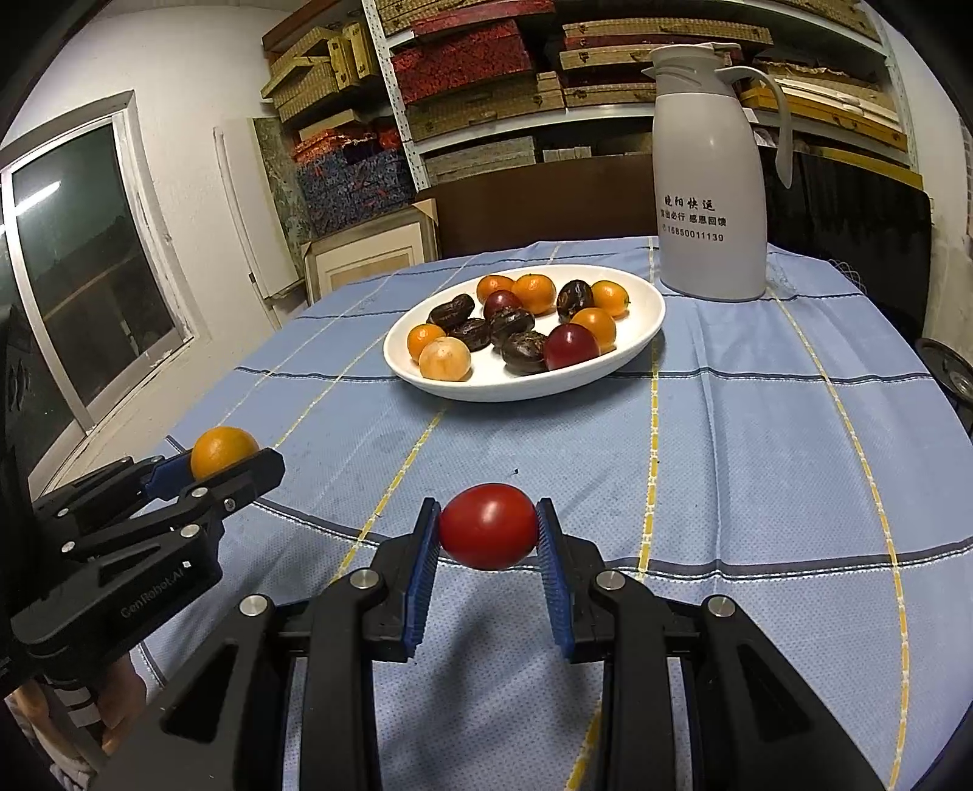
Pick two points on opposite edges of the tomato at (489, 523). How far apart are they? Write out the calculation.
Physical size ≈ 2.7 cm
Edge pixels: (489, 483), (489, 570)
Size in pixels = 570 - 483 = 87 px
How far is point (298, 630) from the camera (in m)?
0.063
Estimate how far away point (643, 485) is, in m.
0.194
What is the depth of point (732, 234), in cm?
29.3
